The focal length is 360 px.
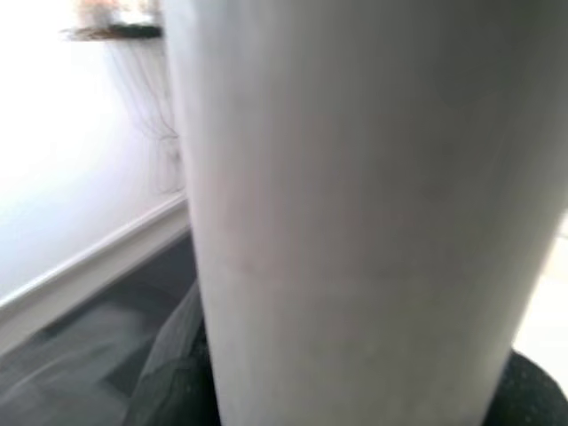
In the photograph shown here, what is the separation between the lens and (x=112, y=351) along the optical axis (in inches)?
8.08

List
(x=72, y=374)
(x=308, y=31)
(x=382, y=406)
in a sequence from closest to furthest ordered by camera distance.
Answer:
1. (x=308, y=31)
2. (x=382, y=406)
3. (x=72, y=374)

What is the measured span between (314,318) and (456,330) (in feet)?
0.068

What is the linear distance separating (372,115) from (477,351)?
0.042 meters

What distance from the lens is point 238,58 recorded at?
0.133ft

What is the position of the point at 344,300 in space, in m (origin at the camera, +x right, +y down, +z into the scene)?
(0.008, 0.012, 0.049)

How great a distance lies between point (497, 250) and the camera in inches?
1.85

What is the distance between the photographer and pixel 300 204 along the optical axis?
0.145 ft

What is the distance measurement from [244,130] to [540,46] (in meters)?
0.034

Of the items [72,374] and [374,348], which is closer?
[374,348]

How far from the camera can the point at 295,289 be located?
0.050m

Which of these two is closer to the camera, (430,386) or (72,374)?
(430,386)

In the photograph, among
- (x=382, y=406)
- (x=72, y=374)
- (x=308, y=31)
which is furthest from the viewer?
(x=72, y=374)

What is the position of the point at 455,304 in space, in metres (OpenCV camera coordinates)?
(0.024, 0.013, 0.049)

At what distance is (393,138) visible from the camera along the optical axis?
4.0cm

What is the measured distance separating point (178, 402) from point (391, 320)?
3.9cm

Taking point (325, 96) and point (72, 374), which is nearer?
point (325, 96)

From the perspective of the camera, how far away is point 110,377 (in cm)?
19.2

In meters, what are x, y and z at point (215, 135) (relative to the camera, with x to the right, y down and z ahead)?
(-0.009, -0.010, 0.046)

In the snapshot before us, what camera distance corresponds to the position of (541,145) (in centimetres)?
4.4

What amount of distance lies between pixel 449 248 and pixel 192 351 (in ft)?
0.158

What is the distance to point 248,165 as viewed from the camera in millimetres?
44
